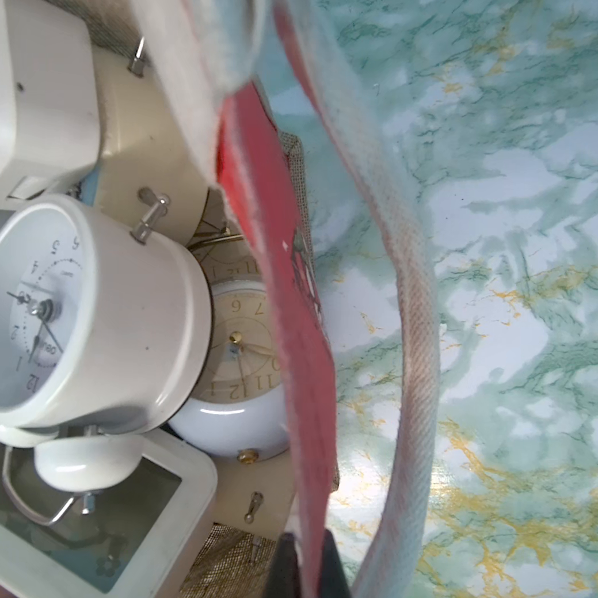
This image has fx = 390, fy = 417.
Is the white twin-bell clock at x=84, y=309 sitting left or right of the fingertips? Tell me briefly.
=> Left, judging by the image.
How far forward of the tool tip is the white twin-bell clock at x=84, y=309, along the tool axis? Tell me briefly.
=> Close to 5.0 cm.
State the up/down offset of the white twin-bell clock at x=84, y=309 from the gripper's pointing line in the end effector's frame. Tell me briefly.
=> Around 4.1 cm up, I think.
